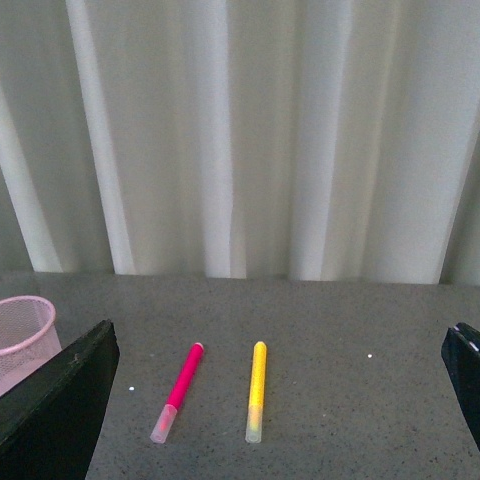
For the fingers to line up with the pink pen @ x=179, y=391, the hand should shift 7.7 centimetres to the left.
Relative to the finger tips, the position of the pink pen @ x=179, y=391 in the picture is lower.
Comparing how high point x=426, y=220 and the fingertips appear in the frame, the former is higher.
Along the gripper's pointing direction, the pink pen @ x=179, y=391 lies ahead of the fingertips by 22.3 centimetres.
